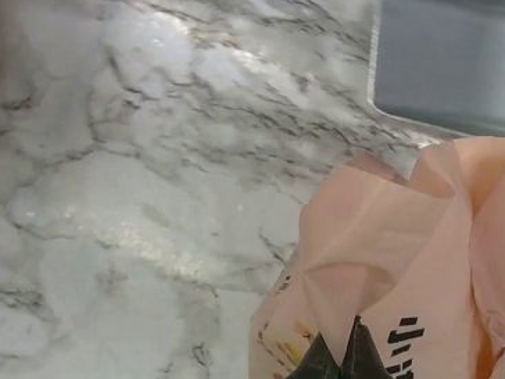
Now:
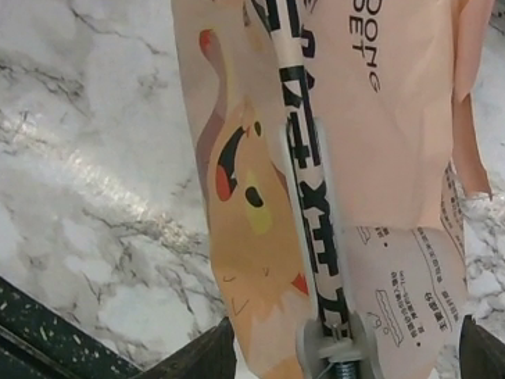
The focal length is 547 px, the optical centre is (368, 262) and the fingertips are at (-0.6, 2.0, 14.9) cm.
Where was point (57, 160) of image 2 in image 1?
[33, 371]
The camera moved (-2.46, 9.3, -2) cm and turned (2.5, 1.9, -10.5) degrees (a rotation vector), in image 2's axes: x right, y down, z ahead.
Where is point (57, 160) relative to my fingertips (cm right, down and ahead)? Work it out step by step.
Same point in image 1: (33, 371)
Lens distortion: small
With the camera's turn undone = (33, 371) rotated by (-2.5, -1.9, 10.5) degrees = (-12, 332)
Disparity in y = 332 - 160 = 172 px
Pixels from centre = 332 - 262 = 70 px
Depth = (focal length * move down - pixels from centre * move ahead) / disparity = (547 * 9.3 - 70 * (-2)) / 172 = (5087.1 - (-140)) / 172 = 5227.1 / 172 = 30.4 cm
Right of the camera ≈ -17.5 cm
Down from the camera ≈ -5.7 cm
From the fingertips = (right, down, depth) - fingertips = (-17.5, -5.7, 30.4) - (-0.6, 2.0, 14.9) = (-16.9, -7.7, 15.5) cm
Between the fingers? no
